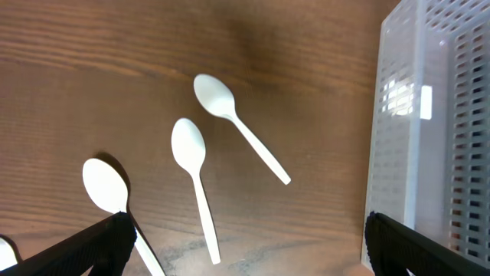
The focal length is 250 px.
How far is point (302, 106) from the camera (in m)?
0.31
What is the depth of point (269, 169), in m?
0.30
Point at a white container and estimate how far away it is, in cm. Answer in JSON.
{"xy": [429, 179], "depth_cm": 31.1}
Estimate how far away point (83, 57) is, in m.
0.29
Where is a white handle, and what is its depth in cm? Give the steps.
Pixel: (266, 156)
Edge pixels: (234, 117), (288, 182)
Apparent size = sqrt((288 - 234)^2 + (182 - 117)^2) = 85 px
True size ≈ 10.2 cm
Depth = focal length * true size / apparent size = 250 * 10.2 / 85 = 30.0 cm
